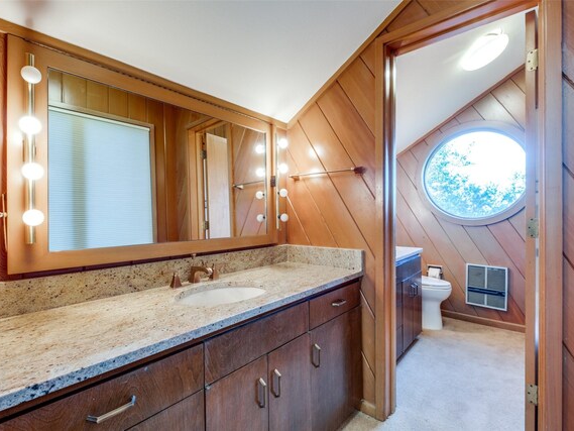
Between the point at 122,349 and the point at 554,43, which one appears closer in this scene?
the point at 122,349

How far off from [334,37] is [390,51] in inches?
14.1

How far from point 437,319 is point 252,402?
2505mm

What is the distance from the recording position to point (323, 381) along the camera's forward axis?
4.70 feet

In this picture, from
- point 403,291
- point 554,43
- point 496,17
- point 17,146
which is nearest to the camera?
point 17,146

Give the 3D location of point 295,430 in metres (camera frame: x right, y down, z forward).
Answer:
(0.03, 0.96, 1.26)

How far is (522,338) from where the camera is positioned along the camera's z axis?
8.79 feet

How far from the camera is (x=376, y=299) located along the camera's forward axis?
1708mm

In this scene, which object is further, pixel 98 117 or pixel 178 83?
pixel 178 83

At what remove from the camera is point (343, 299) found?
160cm

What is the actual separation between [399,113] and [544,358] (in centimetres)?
217

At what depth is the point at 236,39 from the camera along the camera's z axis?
143 centimetres

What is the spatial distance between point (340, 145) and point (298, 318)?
3.66 ft

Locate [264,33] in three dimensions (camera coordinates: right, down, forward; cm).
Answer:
(-12, -95, 146)

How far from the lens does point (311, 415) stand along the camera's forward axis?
1350 mm

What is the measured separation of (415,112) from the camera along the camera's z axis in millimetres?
2758

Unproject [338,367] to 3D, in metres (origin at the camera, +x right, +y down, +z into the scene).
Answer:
(0.28, 0.83, 1.54)

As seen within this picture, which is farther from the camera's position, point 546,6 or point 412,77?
point 412,77

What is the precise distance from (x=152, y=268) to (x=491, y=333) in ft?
10.3

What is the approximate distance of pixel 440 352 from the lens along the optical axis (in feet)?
8.02

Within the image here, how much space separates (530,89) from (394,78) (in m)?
0.66

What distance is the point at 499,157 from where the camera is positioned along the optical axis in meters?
2.93

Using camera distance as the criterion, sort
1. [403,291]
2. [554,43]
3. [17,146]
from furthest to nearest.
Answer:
[403,291], [554,43], [17,146]
